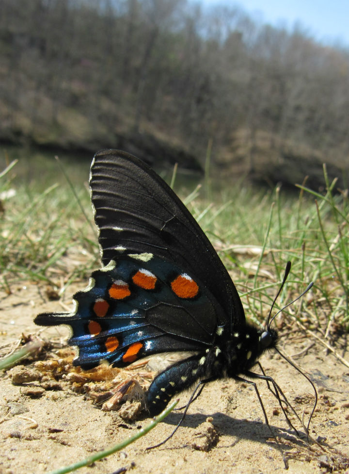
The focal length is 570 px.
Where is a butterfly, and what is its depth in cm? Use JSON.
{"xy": [159, 287], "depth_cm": 11.6}
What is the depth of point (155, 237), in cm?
11.6
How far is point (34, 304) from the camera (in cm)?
14.8
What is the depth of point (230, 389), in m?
0.121
